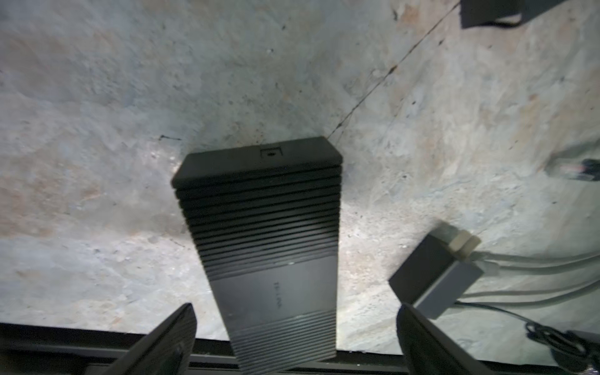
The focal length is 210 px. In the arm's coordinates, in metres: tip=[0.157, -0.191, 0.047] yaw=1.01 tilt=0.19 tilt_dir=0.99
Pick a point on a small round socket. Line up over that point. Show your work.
Small round socket: pixel (271, 152)
Spot straight below the gripper: (287, 282)
Gap right in the image ≈ -0.005 m
Gap up in the image ≈ 0.061 m
Image right, in the arm's axes = (cos(yaw), sin(yaw)) = (cos(1.01), sin(1.01)) = (0.532, 0.847)
Image up, in the arm's axes = (-sin(yaw), cos(yaw)) = (-0.847, 0.532)
Move = gap right × image right + gap up × image up = -0.005 × (0.532, 0.847) + 0.061 × (-0.847, 0.532) = (-0.054, 0.028) m
New position = tip + move = (0.157, -0.191) + (-0.054, 0.028) = (0.103, -0.163) m
Length of the move = √((-0.054)² + 0.028²) = 0.061 m
Lined up before moving (within 0.02 m)? 0.061 ≥ 0.02, so no
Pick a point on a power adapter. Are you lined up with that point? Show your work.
Power adapter: pixel (431, 276)
Spot straight below the gripper: (287, 282)
Gap right in the image ≈ 0.098 m
Gap up in the image ≈ -0.021 m (as if seen from straight overhead; perspective puts the point's pixel above the landing spot)
Image right, in the arm's axes = (cos(yaw), sin(yaw)) = (cos(1.01), sin(1.01)) = (0.532, 0.847)
Image up, in the arm's axes = (-sin(yaw), cos(yaw)) = (-0.847, 0.532)
Move = gap right × image right + gap up × image up = 0.098 × (0.532, 0.847) + (-0.021) × (-0.847, 0.532) = (0.070, 0.072) m
New position = tip + move = (0.157, -0.191) + (0.070, 0.072) = (0.227, -0.119) m
Length of the move = √(0.070² + 0.072²) = 0.100 m
Lined up (within 0.02 m)? 0.100 ≥ 0.02, so no
